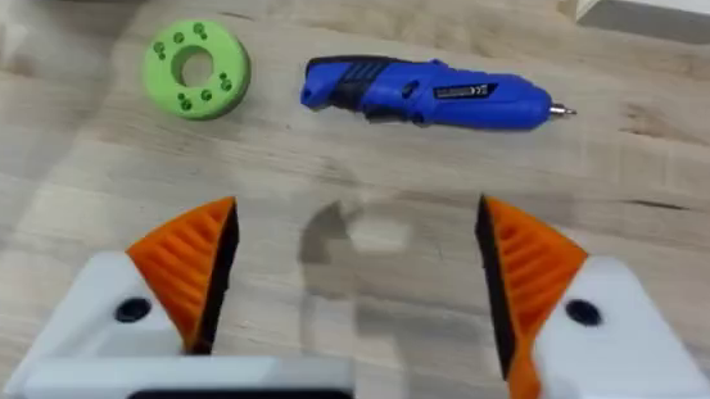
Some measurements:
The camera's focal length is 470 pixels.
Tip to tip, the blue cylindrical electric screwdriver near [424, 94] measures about 0.198 m.
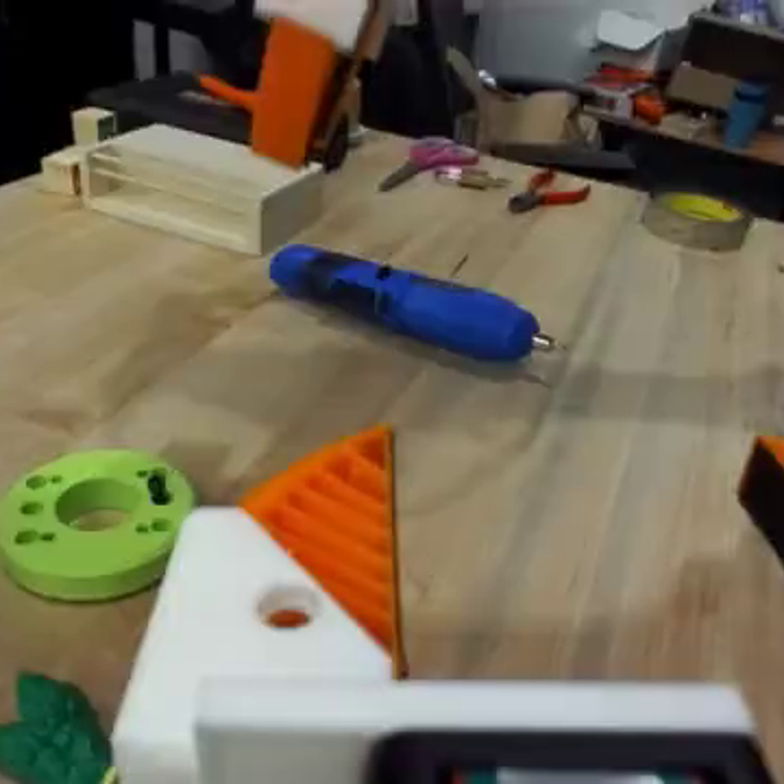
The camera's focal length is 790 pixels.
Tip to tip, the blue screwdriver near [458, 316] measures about 0.219 m.
